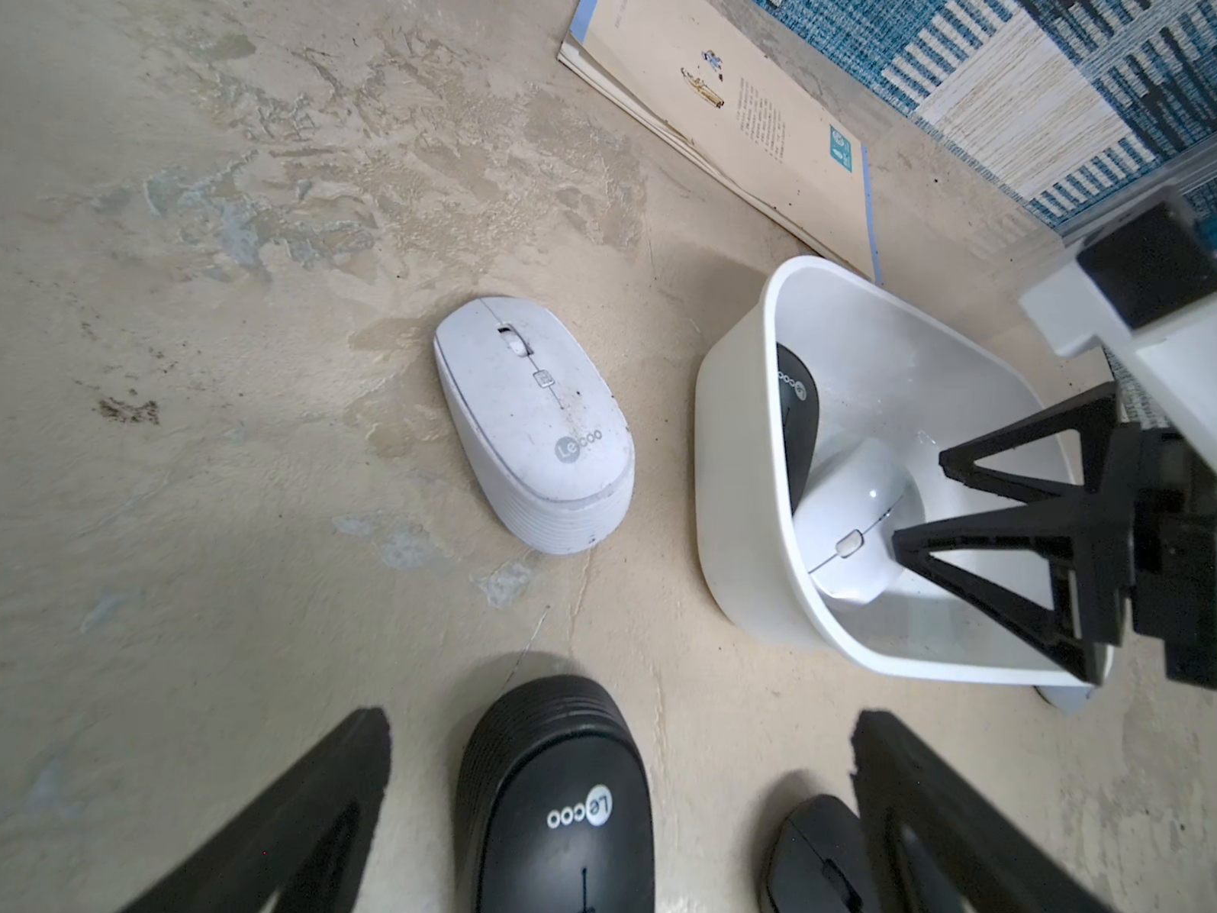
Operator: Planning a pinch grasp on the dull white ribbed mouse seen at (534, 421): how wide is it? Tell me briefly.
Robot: Roughly 58 mm.
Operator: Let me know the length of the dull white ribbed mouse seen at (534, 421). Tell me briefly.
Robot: 98 mm or so.
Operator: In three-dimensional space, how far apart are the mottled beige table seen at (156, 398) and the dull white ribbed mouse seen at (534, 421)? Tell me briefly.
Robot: Roughly 109 mm.
